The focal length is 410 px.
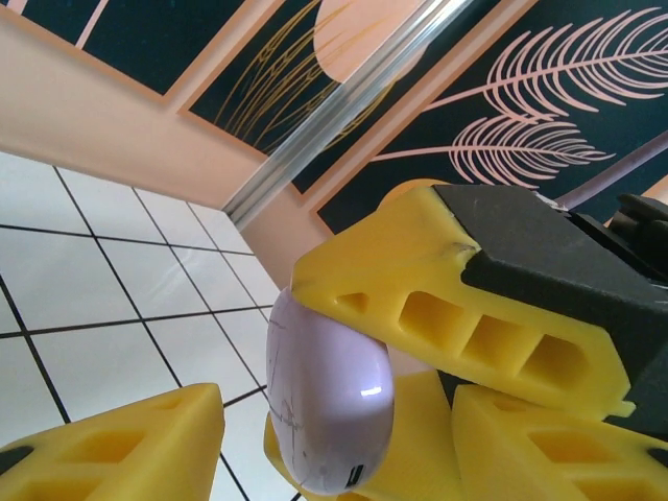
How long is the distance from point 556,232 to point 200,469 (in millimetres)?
88

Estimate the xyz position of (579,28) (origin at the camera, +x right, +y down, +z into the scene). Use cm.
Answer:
(35.9, -32.4, 59.1)

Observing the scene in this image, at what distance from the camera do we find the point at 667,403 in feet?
0.24

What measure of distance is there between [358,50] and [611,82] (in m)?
0.36

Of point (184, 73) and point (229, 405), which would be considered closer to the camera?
point (229, 405)

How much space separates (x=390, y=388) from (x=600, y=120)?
648 millimetres

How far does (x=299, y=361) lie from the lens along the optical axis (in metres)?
0.08

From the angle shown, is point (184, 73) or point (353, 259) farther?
point (184, 73)

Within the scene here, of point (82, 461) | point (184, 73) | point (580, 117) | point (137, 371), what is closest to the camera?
point (82, 461)

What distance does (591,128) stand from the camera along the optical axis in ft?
1.90

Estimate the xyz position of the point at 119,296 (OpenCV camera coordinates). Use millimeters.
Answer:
(-189, 39, 365)

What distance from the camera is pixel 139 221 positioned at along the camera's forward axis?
473 mm

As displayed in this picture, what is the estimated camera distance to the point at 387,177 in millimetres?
681

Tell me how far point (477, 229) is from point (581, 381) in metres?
0.03

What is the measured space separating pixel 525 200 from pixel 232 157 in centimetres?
60.4

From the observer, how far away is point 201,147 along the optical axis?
0.59 metres

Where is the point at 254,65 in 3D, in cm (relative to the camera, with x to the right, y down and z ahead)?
(-10.1, -24.3, 53.3)

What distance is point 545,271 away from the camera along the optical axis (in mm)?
68

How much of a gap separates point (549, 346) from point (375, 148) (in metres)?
0.64

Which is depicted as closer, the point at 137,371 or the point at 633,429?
the point at 633,429

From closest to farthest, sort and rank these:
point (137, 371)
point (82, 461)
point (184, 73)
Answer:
point (82, 461)
point (137, 371)
point (184, 73)

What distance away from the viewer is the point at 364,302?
81 millimetres

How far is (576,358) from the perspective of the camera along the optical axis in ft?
0.24
